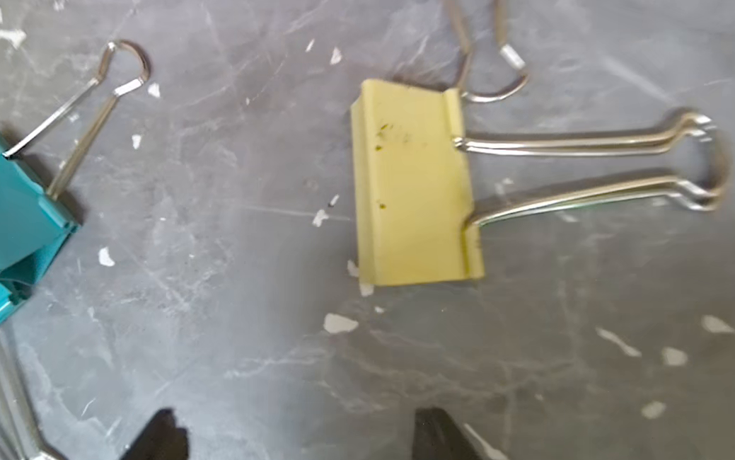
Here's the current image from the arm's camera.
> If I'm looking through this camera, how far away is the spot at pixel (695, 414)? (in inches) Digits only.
5.5
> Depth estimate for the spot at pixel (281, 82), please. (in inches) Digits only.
6.0
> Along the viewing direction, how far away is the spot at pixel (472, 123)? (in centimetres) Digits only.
14.8
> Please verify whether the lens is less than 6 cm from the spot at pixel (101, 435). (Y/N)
N
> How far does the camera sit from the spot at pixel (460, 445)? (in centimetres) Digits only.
9.6
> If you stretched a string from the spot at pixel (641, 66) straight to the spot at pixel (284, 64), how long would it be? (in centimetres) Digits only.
10.6
